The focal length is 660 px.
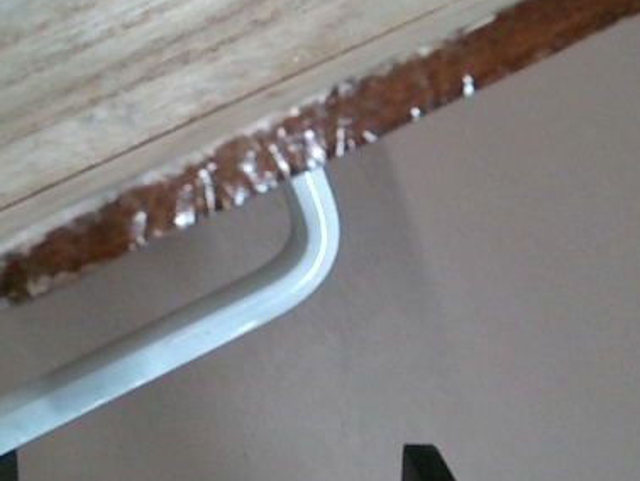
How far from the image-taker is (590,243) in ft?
1.08

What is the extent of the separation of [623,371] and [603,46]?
0.522 feet

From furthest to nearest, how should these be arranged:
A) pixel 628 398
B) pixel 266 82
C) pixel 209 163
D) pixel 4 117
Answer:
1. pixel 628 398
2. pixel 4 117
3. pixel 266 82
4. pixel 209 163

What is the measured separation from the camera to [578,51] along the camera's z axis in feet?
1.02

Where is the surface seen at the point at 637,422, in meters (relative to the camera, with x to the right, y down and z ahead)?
(0.160, 0.092, 0.352)

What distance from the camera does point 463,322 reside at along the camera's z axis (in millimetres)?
314

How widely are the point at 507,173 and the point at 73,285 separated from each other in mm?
198

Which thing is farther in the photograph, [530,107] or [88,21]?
[530,107]

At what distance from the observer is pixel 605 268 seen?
33.3 centimetres

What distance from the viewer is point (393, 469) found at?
1.032 ft

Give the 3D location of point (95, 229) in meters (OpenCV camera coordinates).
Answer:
(-0.033, -0.002, 0.095)

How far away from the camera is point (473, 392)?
0.32 m

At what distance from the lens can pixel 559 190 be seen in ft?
1.05

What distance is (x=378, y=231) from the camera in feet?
0.97

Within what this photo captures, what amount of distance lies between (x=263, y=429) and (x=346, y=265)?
82 mm

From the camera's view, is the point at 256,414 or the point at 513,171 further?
the point at 513,171

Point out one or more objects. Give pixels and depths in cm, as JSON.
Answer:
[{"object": "handle", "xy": [210, 327], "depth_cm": 14.3}]
